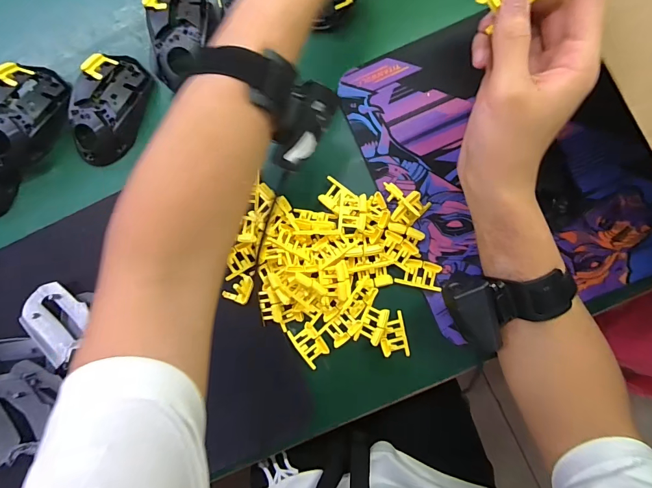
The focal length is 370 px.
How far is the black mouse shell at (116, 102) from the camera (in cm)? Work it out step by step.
Edge pixels: (126, 55), (89, 164)
Physical span: about 12.0 cm
Span in pixels = sqrt((126 - 89)^2 + (164 - 55)^2) = 115 px
Distance = focal length * physical span / span in pixels = 370 * 12.0 / 115 = 38.6 cm
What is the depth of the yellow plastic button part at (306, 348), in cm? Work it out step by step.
Edge pixels: (287, 330), (316, 369)
Physical span: about 4.7 cm
Span in pixels = sqrt((316 - 287)^2 + (369 - 330)^2) = 49 px
Distance = focal length * physical span / span in pixels = 370 * 4.7 / 49 = 35.5 cm
